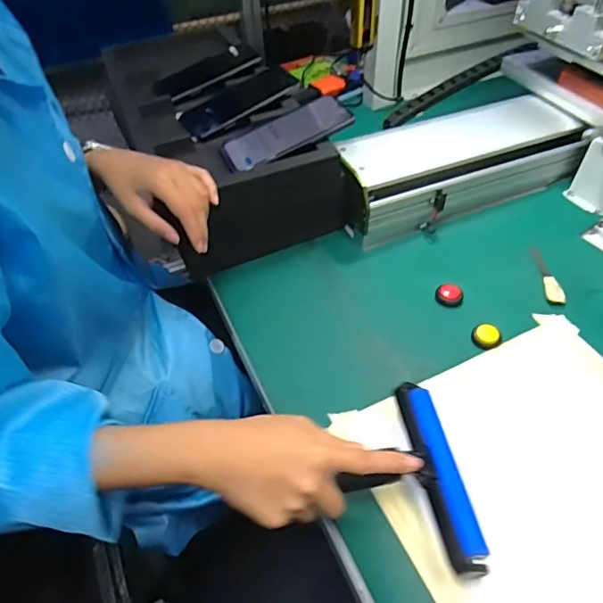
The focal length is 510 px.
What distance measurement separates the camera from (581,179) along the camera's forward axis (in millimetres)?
728

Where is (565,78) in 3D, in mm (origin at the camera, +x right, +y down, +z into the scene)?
(376, -318, 722)

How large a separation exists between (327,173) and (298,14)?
2.542 feet

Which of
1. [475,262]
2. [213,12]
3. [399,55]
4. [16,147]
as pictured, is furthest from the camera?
[213,12]

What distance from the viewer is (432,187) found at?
0.655 metres

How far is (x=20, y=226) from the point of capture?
380mm

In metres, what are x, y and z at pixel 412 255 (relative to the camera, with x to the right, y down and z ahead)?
(0.144, -0.060, 0.655)

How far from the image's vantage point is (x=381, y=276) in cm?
64.0

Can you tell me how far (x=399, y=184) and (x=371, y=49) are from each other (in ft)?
1.082

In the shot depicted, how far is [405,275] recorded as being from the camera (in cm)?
63.5

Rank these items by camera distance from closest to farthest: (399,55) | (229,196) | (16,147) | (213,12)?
1. (16,147)
2. (229,196)
3. (399,55)
4. (213,12)

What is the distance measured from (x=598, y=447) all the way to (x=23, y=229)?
53.6cm

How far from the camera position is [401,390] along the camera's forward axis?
483 millimetres

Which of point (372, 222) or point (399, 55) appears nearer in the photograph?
point (372, 222)

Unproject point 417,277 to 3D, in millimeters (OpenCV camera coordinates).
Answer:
(144, -29, 631)

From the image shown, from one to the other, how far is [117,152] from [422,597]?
52.3 centimetres

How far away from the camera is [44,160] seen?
0.466 metres

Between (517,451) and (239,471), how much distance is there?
282 millimetres

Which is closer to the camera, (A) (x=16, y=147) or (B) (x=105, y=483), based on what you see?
(B) (x=105, y=483)

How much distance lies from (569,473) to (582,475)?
11 millimetres

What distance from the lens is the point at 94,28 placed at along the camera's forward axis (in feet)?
3.484

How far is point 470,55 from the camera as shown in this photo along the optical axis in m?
0.923

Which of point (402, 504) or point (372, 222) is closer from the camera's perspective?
point (402, 504)
